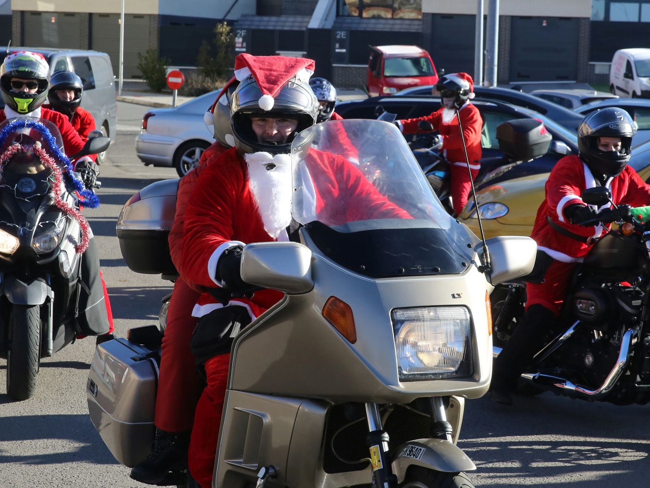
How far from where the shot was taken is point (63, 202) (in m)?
5.63

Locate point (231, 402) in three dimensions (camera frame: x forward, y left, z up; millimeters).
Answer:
(3057, 301, -509)

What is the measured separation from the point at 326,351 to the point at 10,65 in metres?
4.35

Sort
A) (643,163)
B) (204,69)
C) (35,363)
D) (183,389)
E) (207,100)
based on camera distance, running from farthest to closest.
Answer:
(204,69) → (207,100) → (643,163) → (35,363) → (183,389)

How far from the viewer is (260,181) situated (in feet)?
11.0

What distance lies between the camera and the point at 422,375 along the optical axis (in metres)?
2.64

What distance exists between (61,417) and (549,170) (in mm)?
6537

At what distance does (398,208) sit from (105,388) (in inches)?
59.7

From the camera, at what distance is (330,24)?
149 ft

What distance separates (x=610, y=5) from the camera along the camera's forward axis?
4516cm

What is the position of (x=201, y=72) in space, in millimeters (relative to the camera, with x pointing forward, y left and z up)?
(37657, 4882, 6787)

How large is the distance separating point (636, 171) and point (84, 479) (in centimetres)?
514

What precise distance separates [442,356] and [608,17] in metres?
45.8

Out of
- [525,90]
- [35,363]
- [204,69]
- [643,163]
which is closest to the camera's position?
[35,363]

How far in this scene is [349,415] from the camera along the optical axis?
2906 mm

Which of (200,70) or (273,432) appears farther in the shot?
(200,70)

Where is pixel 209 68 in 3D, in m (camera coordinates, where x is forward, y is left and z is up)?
(37.34, 4.53, 6.88)

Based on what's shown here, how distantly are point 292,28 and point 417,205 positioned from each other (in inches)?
1707

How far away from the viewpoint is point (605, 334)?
5.25 m

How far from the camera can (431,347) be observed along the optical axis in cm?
266

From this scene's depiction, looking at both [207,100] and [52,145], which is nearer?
[52,145]

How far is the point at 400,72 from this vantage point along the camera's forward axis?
29720mm

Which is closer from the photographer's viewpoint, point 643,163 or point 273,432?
point 273,432
